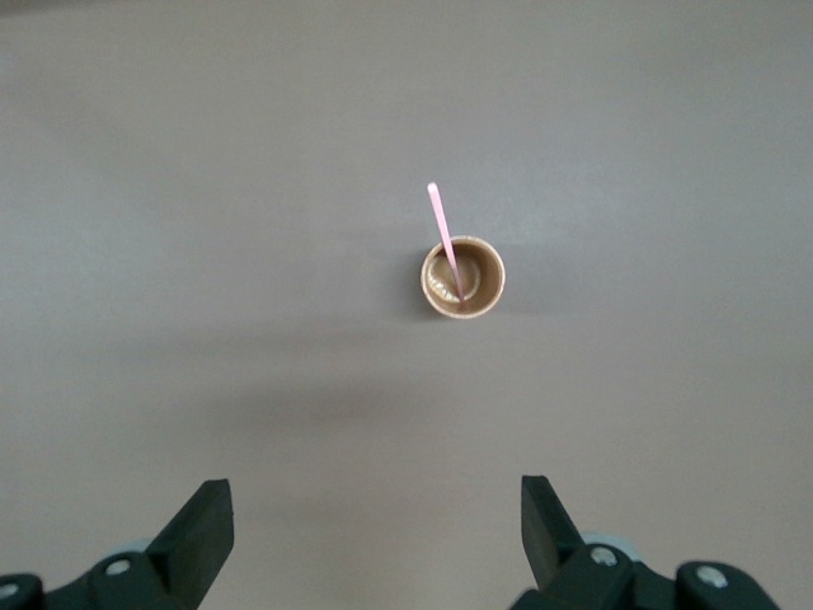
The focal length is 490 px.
Sideways move to line up with the cup, please. Give it in metres. Just the number. Count left as positive. -0.094
Looking through the wrist camera, do I go up or down to face the cup head-on? up
how far in front of the tool tip is the cup, along the approach
Give it in metres. Just the number. 0.434
